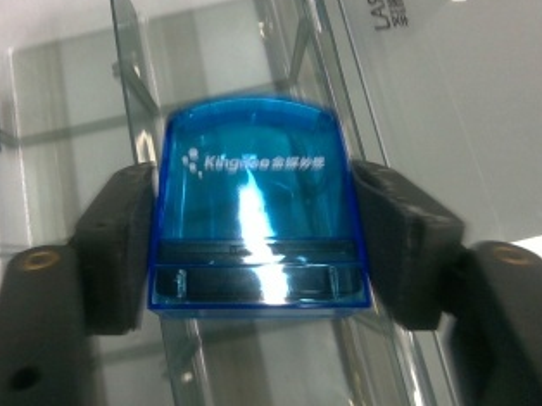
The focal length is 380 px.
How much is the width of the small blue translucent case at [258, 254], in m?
~0.049 metres
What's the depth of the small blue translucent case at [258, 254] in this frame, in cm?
~8.7 centimetres
